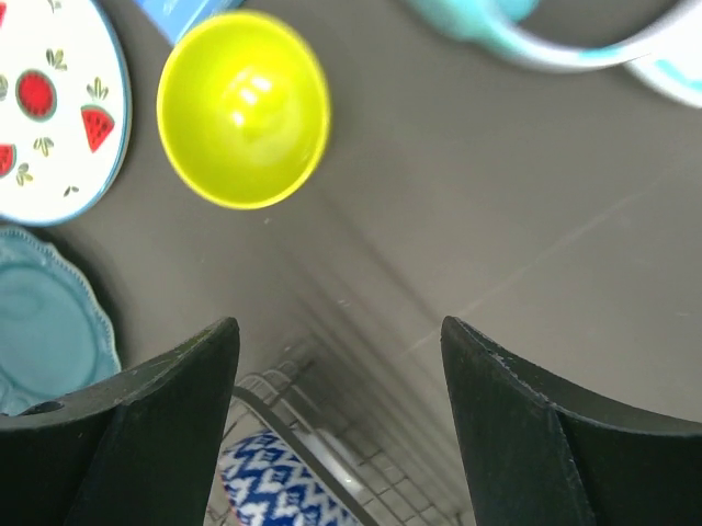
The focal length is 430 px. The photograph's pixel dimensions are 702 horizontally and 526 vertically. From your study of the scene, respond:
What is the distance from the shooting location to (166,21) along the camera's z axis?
0.971ft

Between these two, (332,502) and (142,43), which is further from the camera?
(142,43)

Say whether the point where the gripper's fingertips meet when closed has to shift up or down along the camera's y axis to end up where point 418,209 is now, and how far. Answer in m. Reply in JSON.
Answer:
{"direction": "up", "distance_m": 0.060}

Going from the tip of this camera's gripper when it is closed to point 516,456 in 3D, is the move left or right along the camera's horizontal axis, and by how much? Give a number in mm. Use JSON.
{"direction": "right", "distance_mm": 36}

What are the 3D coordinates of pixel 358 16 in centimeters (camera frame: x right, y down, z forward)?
(0.5, -16.6, 28.2)

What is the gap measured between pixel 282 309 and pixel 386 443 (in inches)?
5.49

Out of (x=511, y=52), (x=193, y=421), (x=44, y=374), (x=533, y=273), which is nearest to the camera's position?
(x=193, y=421)

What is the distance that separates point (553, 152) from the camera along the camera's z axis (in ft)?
0.900

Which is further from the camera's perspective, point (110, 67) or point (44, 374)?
point (44, 374)

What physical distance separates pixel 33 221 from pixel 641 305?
473 millimetres

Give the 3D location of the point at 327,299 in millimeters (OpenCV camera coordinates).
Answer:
(-18, 26, 335)

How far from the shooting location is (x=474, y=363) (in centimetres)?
10.9

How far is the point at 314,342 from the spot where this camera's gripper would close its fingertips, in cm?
20.3

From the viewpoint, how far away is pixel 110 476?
68 mm

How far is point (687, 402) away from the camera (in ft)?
0.954

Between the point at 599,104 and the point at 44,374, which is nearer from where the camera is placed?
the point at 599,104

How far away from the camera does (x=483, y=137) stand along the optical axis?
0.282 m

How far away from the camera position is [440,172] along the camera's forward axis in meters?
0.293

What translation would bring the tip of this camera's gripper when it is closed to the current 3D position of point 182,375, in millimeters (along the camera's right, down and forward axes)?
(-34, 4, -53)

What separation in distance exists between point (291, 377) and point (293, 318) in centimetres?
5.3

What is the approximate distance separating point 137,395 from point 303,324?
0.265 m

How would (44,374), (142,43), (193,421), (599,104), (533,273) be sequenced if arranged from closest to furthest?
1. (193,421)
2. (599,104)
3. (533,273)
4. (142,43)
5. (44,374)

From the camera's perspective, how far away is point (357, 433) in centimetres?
35.7

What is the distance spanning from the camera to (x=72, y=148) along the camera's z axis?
0.348m

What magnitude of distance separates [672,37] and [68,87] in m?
0.410

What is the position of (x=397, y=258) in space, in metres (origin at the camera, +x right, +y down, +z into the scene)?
(0.034, -0.006, 0.314)

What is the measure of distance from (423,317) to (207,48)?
0.230m
